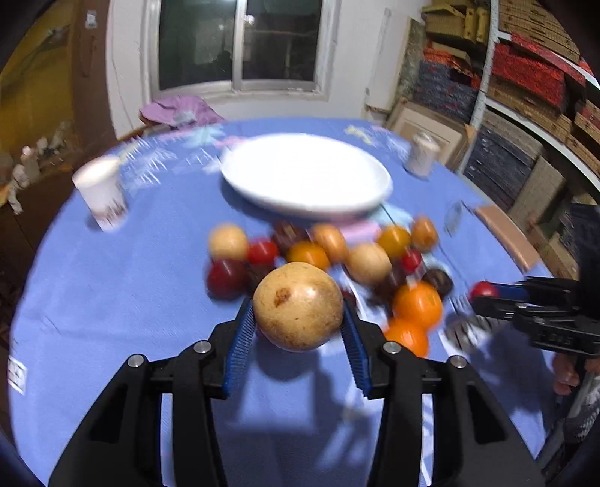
Operator: Can the hand, opened 6 cm, get around the tan round fruit @ 299,303?
Robot: yep
Operator: Which is closer to where the photo was taken from, the paper cup @ 105,196 or the white plate?
Robot: the paper cup
Operator: Find the distance between the tan round fruit @ 299,303 and the camera.
Robot: 10.1 cm
Operator: Please determine how far apart the paper cup @ 105,196 and the tan round fruit @ 299,303 are.
Robot: 27.8 cm
